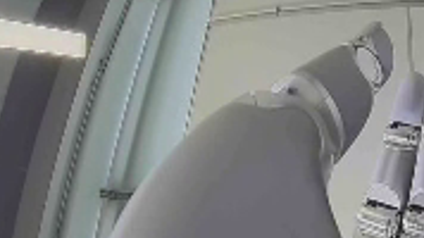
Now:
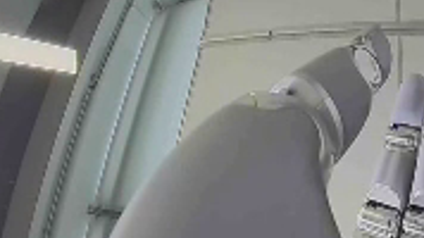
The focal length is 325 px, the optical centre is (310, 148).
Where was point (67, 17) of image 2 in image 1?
[74, 2]
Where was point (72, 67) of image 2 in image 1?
[81, 52]
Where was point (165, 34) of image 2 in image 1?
[172, 15]
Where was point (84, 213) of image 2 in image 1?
[97, 196]
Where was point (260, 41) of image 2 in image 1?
[269, 16]
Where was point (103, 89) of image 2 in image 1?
[113, 71]
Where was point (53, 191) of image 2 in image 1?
[65, 175]
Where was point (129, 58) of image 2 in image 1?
[138, 40]
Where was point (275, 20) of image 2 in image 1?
out of view
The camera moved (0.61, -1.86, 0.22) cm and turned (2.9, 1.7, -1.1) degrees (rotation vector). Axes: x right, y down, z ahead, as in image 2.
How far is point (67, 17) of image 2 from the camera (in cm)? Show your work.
Match in image 1: (74, 2)
Lens distortion: too large to triangulate
Depth by eye ≈ 169.5 cm
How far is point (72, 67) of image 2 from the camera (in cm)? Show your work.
Match in image 1: (81, 52)
Lens distortion: too large to triangulate
Depth by eye ≈ 121.9 cm
